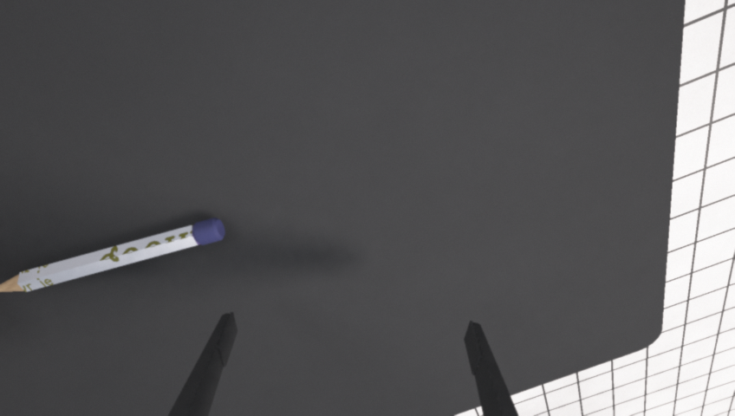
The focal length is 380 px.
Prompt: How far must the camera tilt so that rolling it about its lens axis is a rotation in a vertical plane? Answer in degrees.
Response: 58

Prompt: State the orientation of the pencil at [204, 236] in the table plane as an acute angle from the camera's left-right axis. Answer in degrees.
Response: 13

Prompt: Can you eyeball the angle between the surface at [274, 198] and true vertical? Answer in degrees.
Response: 90

